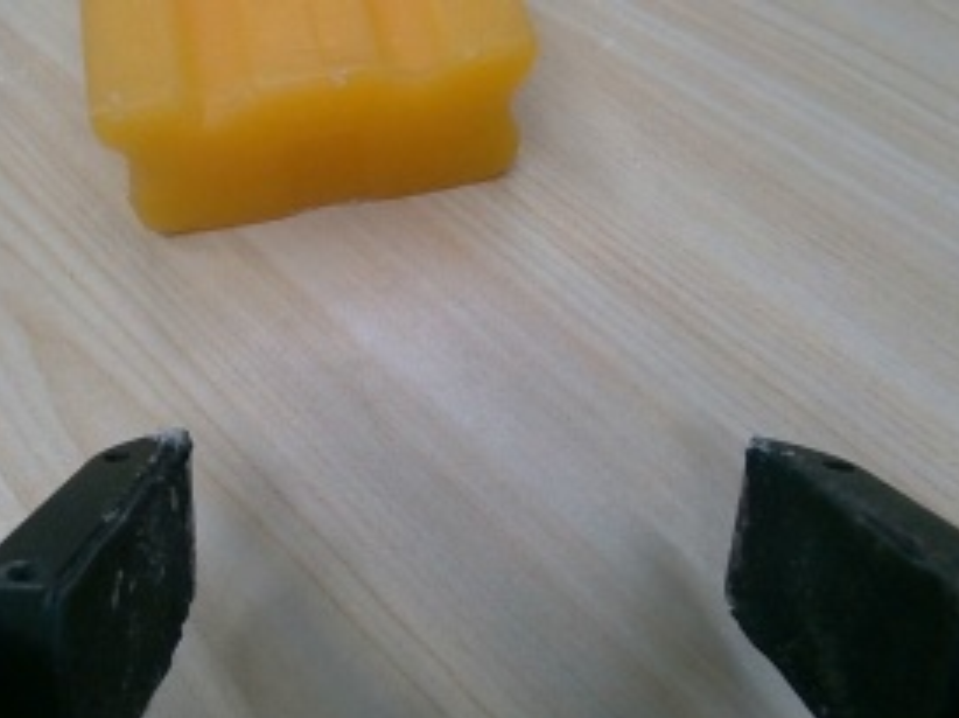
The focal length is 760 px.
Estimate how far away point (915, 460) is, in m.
0.120
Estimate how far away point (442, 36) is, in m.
0.120
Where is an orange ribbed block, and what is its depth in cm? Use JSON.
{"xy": [281, 106], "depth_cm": 11.8}
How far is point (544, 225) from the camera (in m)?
0.141
